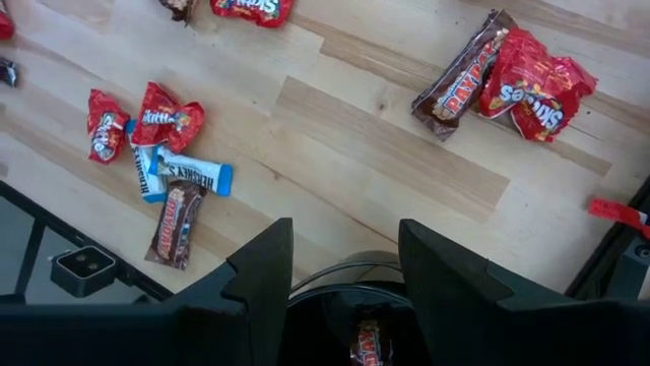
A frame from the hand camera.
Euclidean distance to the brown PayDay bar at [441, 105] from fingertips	19.2 cm.
